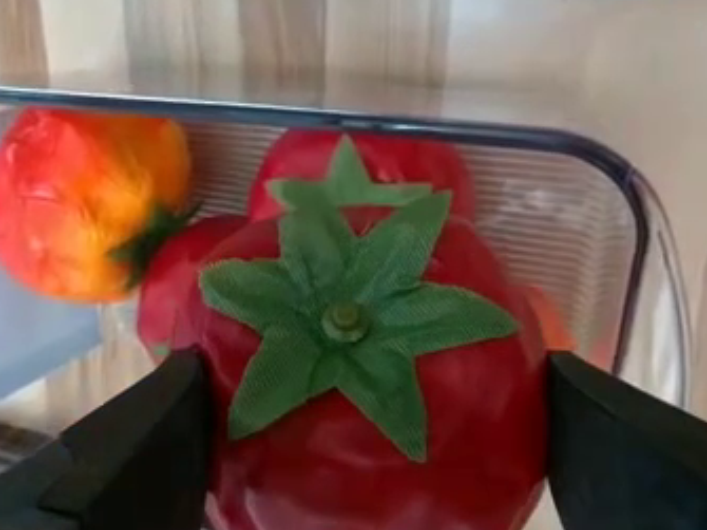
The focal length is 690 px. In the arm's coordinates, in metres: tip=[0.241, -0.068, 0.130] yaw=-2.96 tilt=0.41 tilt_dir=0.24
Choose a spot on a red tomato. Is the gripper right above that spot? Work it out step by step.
Red tomato: pixel (402, 159)
Going straight down, the gripper lands at: (375, 388)
Offset right in the picture ≈ -0.021 m, ignoring height (the point only appears right of the landing spot because of the viewpoint)
Offset up in the picture ≈ 0.019 m
Picture right, in the arm's axes = (cos(yaw), sin(yaw)) = (cos(-2.96), sin(-2.96)) = (-0.984, -0.181)
Picture up, in the arm's axes = (-sin(yaw), cos(yaw)) = (0.181, -0.984)
Move = offset right * picture right + offset up * picture up = -0.021 * (-0.984, -0.181) + 0.019 * (0.181, -0.984) = (0.024, -0.015) m
New position = tip + move = (0.241, -0.068) + (0.024, -0.015) = (0.265, -0.083) m
Length of the move = sqrt(0.024^2 + (-0.015)^2) = 0.028 m
Lined up (within 0.02 m)? 0.028 >= 0.02, so no
